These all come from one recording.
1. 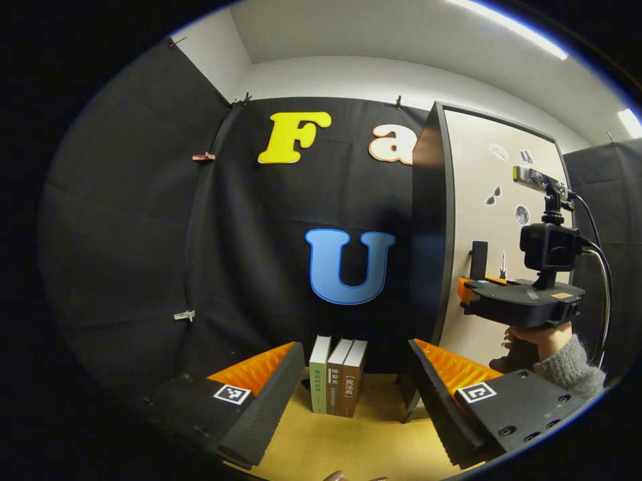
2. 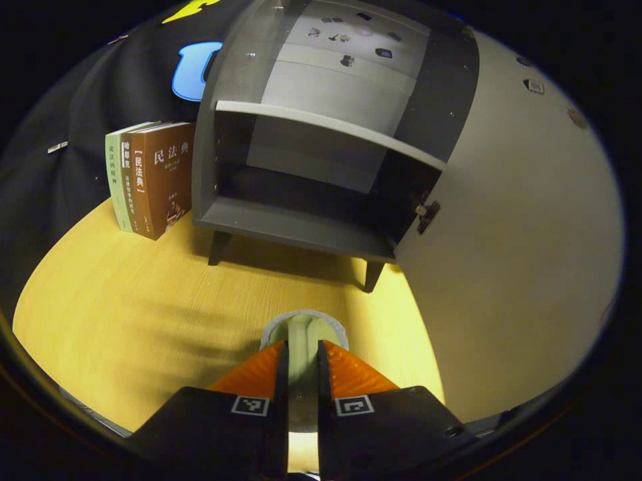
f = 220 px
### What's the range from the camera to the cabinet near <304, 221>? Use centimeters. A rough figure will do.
37

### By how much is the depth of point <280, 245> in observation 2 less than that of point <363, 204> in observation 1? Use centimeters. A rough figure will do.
32

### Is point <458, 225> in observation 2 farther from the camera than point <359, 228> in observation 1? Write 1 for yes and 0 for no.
0

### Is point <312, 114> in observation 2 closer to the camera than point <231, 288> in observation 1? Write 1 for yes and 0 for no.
1

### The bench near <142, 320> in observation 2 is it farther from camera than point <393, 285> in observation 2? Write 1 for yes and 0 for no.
0

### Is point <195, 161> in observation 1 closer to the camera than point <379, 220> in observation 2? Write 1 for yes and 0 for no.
0

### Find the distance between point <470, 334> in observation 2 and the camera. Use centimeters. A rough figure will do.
18

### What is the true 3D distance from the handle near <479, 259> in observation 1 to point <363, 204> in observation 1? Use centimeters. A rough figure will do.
55

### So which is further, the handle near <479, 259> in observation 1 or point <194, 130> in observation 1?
point <194, 130> in observation 1

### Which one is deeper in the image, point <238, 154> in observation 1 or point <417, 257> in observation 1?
point <238, 154> in observation 1

